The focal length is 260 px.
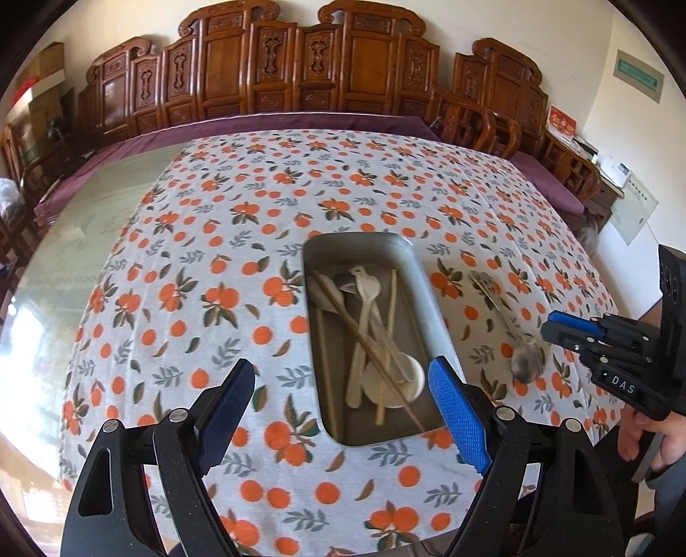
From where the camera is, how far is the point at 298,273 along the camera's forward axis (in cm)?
31.2

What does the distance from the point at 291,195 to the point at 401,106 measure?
107.3 cm

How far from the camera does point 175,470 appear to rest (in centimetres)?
4.9

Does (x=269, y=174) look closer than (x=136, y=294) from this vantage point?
No

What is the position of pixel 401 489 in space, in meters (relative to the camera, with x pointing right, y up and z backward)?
(0.052, -0.176, -0.182)

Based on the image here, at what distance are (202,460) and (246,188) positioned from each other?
43.6 cm

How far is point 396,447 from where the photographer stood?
0.21 metres

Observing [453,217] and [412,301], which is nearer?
[412,301]

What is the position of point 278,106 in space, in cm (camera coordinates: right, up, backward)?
(-31.0, 88.7, -101.0)

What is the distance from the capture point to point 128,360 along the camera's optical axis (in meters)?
0.22

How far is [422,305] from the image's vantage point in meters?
0.27

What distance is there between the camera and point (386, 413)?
0.23 meters

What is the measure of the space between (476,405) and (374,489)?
16.7cm

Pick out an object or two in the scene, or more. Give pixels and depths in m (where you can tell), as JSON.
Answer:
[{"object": "tablecloth", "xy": [206, 239], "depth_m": 0.332}, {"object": "metal spoon", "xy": [525, 364], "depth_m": 0.250}, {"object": "dark chopstick", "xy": [365, 342], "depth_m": 0.249}, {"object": "large glass-topped table", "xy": [81, 223]}, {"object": "metal tray", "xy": [419, 294], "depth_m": 0.274}]

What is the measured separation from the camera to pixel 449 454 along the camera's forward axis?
202mm

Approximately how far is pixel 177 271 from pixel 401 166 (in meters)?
0.47

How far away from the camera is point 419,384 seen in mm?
215
